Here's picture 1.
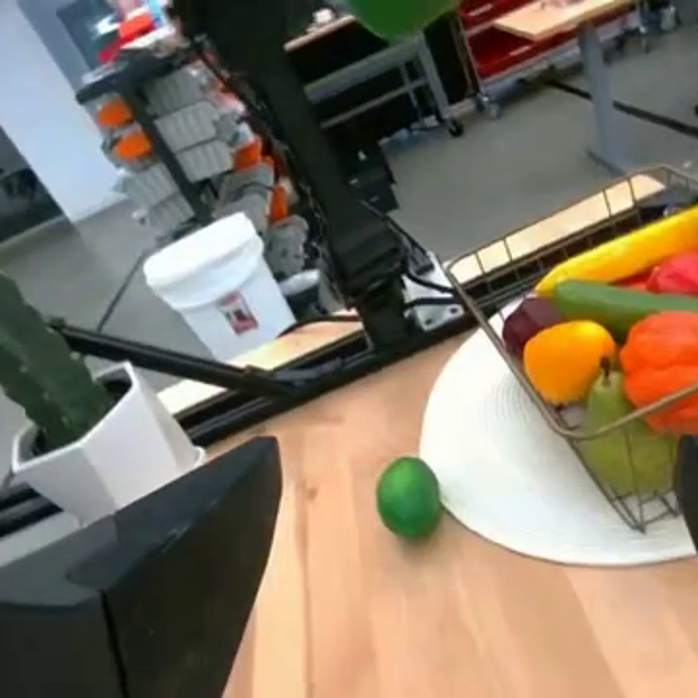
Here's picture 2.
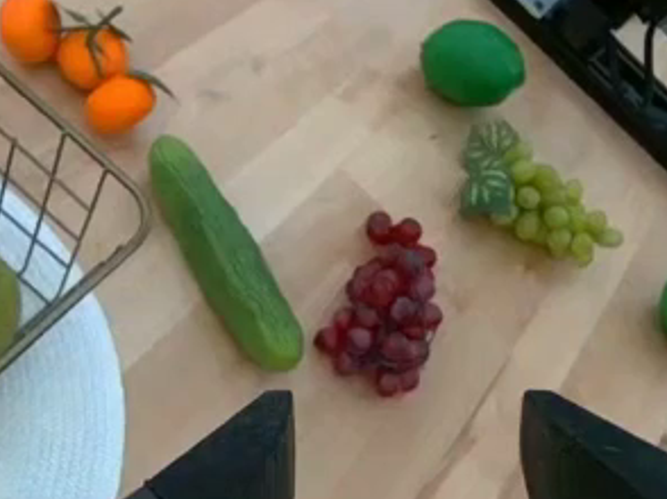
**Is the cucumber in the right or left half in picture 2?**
left

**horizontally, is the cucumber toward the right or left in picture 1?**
right

